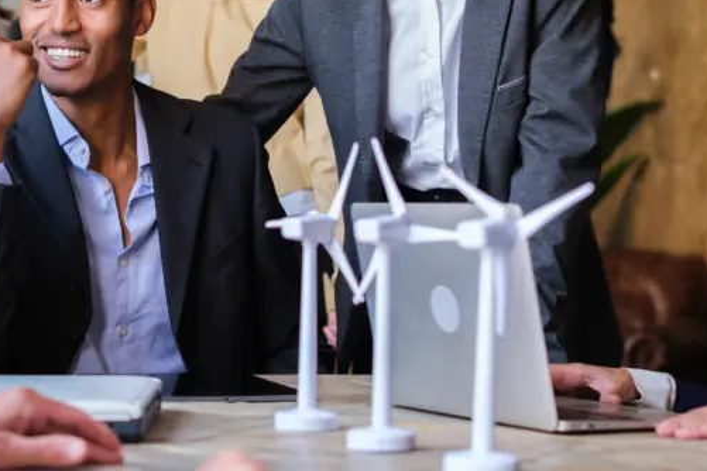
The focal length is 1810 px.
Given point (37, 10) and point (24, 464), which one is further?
point (37, 10)

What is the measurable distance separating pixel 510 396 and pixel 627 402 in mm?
457

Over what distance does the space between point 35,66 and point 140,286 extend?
1.36 feet

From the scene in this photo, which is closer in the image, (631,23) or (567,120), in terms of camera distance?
(567,120)

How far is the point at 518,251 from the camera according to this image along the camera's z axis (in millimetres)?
1854

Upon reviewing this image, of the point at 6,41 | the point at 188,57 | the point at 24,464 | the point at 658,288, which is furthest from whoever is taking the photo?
the point at 658,288

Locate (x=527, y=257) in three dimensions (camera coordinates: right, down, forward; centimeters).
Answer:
(18, 2, 185)

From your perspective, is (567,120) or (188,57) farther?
(188,57)

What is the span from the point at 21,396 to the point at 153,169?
1.38 meters

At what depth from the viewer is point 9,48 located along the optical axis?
300cm

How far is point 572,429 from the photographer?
2124 millimetres

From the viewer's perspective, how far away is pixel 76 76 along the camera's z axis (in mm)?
3172

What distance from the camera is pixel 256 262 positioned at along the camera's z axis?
322cm

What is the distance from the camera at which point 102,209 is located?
3125mm

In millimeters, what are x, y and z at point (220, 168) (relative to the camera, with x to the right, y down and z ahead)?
(-236, -119, 3215)

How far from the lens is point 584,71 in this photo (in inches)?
132

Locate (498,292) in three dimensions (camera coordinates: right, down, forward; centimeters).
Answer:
(14, 5, 170)

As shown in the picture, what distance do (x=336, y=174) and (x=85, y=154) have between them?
101 cm

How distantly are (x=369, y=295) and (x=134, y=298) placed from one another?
1.82ft

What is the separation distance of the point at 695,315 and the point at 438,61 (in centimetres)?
387

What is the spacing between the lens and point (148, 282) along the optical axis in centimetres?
310

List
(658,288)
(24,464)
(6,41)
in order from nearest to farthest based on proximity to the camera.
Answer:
(24,464) → (6,41) → (658,288)

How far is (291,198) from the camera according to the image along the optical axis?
4.03 m
